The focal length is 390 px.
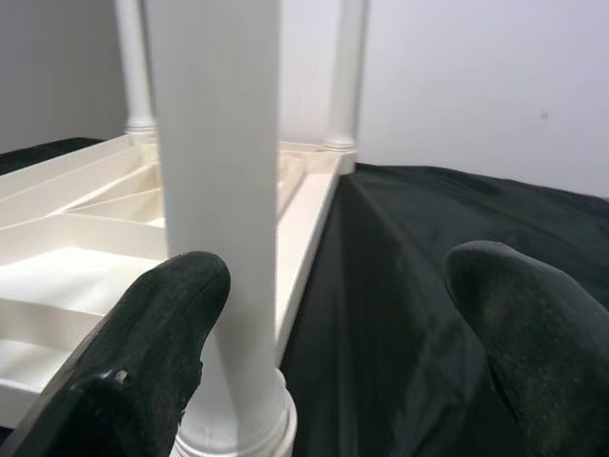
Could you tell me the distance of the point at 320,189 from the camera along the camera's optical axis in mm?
526

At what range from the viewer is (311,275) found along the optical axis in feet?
1.12

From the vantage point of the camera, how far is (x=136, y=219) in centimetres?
41.4

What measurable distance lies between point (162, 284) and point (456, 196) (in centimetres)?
51.1

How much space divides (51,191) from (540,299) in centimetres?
43.6

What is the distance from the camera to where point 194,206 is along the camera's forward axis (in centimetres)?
10.8

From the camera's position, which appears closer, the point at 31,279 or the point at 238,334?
the point at 238,334

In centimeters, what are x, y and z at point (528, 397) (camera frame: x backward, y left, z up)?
(-6.8, -4.0, -3.1)

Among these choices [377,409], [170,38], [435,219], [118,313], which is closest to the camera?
[118,313]

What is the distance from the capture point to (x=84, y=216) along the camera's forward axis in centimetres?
36.9

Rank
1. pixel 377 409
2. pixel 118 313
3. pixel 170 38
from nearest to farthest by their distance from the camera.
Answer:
pixel 118 313
pixel 170 38
pixel 377 409

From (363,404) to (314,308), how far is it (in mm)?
89

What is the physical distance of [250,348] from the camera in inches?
4.82

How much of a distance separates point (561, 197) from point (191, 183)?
0.56 meters

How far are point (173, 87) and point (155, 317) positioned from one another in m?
0.06

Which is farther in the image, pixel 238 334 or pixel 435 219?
pixel 435 219

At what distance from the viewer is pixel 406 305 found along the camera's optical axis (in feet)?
1.01

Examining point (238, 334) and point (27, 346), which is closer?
point (238, 334)

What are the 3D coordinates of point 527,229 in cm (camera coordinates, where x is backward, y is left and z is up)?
(-47.2, -27.5, -0.9)

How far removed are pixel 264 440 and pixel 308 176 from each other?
45.1 centimetres

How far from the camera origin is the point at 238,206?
11.0cm

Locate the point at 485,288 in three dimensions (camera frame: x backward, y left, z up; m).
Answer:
(-0.083, -0.039, -0.014)

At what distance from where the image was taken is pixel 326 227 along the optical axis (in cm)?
44.2
